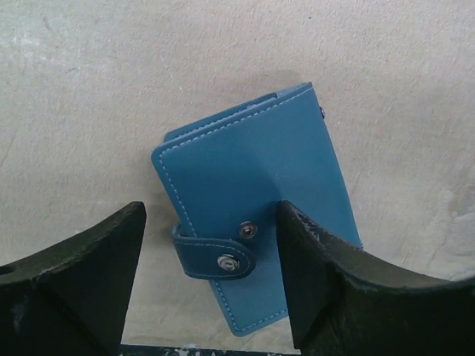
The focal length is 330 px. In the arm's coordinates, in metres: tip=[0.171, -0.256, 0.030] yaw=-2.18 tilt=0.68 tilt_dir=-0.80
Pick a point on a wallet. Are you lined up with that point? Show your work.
Wallet: at (226, 166)
Spot straight below the gripper: (209, 210)
Gap right in the picture ≈ 0.007 m
Gap up in the picture ≈ 0.020 m
Picture right, in the arm's axes = (cos(yaw), sin(yaw)) = (cos(-2.18), sin(-2.18)) = (-0.572, -0.820)
Picture up, in the arm's axes = (-sin(yaw), cos(yaw)) = (0.820, -0.572)
Move = gap right × picture right + gap up × picture up = 0.007 × (-0.572, -0.820) + 0.020 × (0.820, -0.572) = (0.012, -0.017) m
New position = tip + move = (0.171, -0.256) + (0.012, -0.017) = (0.183, -0.273) m
Distance to move = √(0.012² + (-0.017)²) = 0.021 m
Lined up (within 0.02 m)? 0.021 ≥ 0.02, so no
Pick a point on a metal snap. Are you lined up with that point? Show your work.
Metal snap: at (228, 262)
Spot straight below the gripper: (209, 210)
Gap right in the picture ≈ 0.007 m
Gap up in the picture ≈ -0.022 m
Picture right, in the arm's axes = (cos(yaw), sin(yaw)) = (cos(-2.18), sin(-2.18)) = (-0.572, -0.820)
Picture up, in the arm's axes = (-sin(yaw), cos(yaw)) = (0.820, -0.572)
Move = gap right × picture right + gap up × picture up = 0.007 × (-0.572, -0.820) + (-0.022) × (0.820, -0.572) = (-0.022, 0.007) m
New position = tip + move = (0.171, -0.256) + (-0.022, 0.007) = (0.149, -0.249) m
Distance to move = √((-0.022)² + 0.007²) = 0.023 m
Lined up (within 0.02 m)? 0.023 ≥ 0.02, so no
